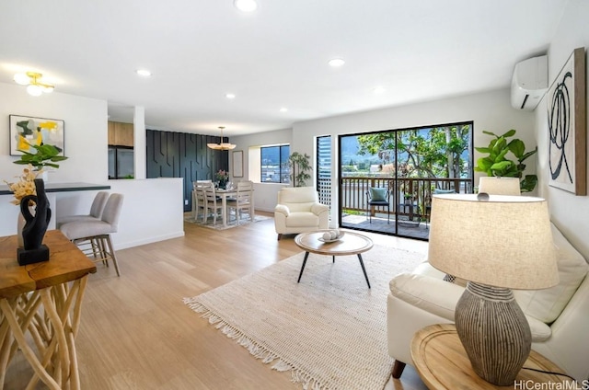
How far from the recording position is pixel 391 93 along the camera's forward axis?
12.8ft

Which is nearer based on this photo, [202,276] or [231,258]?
[202,276]

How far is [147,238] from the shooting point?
14.9ft

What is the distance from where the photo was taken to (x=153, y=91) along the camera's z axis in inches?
149

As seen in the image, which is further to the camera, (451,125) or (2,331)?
(451,125)

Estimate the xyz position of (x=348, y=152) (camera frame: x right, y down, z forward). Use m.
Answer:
(1.21, -0.96, 6.23)

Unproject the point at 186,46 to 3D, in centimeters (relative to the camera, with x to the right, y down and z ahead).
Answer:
(-95, -131, 244)

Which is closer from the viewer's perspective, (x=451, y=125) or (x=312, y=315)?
(x=312, y=315)

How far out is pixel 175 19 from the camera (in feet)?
6.61

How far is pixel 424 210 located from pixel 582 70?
4.41m

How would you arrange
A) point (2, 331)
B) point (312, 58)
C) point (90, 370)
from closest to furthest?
point (2, 331), point (90, 370), point (312, 58)

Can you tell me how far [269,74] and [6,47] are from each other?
236 centimetres

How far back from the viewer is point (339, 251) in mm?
2725

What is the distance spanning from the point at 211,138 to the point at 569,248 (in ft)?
27.5

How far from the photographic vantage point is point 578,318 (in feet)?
3.59

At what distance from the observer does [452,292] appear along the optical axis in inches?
55.3

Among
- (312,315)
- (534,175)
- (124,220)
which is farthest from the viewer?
(124,220)

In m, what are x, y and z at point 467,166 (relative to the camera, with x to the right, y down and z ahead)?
(3.43, -0.56, 5.49)

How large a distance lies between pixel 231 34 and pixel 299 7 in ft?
2.12

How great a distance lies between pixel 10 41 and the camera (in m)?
2.34

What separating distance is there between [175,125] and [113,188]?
2940 millimetres

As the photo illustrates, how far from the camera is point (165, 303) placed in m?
2.47

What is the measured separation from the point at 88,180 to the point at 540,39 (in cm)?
554
